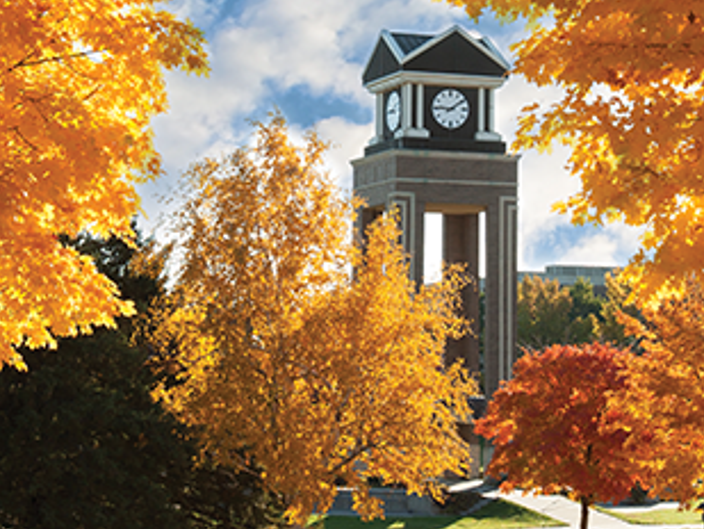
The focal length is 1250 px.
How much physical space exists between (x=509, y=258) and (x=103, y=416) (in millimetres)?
33553

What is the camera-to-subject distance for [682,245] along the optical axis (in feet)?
21.4

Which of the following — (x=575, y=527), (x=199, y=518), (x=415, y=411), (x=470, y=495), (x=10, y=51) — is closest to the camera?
(x=10, y=51)

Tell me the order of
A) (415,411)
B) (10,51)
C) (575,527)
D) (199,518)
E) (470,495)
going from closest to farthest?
(10,51)
(415,411)
(199,518)
(575,527)
(470,495)

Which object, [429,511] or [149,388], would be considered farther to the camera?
[429,511]

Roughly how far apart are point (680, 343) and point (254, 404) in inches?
354

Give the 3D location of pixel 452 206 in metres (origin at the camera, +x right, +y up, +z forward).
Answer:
(4.86, 2.81, 60.34)

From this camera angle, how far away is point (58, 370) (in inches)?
1186

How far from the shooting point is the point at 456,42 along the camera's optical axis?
6156 centimetres

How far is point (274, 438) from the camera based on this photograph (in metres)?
26.5

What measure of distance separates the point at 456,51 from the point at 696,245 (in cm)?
5611

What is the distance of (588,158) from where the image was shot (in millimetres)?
7123

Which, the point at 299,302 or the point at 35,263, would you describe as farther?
the point at 299,302

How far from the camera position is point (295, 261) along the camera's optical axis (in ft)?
90.3

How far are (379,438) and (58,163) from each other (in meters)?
18.8

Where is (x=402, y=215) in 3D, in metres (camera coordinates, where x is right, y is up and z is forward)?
(2.41, 2.31, 59.10)

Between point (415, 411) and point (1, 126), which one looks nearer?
point (1, 126)

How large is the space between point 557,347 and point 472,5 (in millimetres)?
29852

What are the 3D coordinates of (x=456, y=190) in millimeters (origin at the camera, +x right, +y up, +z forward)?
(5037, 3548, 59767)

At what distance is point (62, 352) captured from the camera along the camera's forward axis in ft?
99.8

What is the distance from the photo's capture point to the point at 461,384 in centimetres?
2896

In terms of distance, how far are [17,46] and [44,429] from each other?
22.0m

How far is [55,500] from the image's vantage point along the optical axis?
1169 inches
